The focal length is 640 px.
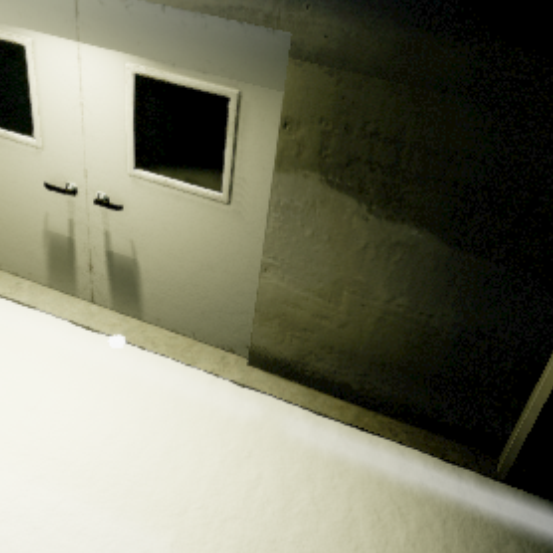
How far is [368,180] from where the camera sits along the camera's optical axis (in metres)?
3.95

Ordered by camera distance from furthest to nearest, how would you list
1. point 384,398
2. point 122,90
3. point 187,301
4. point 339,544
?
point 187,301, point 384,398, point 122,90, point 339,544

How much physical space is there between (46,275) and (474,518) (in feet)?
12.9

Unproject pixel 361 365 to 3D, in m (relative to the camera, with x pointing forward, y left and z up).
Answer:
(4.63, -0.61, -0.66)

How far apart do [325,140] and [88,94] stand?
5.74 ft

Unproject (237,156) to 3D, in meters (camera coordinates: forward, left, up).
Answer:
(4.30, 0.26, 0.78)

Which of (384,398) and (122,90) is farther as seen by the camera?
(384,398)

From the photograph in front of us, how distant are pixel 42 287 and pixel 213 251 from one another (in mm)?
1830

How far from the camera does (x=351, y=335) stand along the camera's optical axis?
14.9 feet

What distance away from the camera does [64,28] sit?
432 cm

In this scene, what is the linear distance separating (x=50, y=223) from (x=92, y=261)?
0.45 m

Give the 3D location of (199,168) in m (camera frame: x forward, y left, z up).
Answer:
(4.47, 0.53, 0.73)

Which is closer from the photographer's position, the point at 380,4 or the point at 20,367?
the point at 380,4

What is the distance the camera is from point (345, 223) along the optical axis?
4148 millimetres

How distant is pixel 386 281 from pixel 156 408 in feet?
6.18

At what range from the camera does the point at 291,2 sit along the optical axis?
3.64 m

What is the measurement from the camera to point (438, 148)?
146 inches

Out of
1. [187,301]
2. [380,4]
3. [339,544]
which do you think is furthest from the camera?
[187,301]

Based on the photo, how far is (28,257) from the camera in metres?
5.50

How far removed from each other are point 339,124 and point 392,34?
1.87ft

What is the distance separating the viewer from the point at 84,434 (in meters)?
4.25

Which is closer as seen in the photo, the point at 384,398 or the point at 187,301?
the point at 384,398

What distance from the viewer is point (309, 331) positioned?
4.66 metres
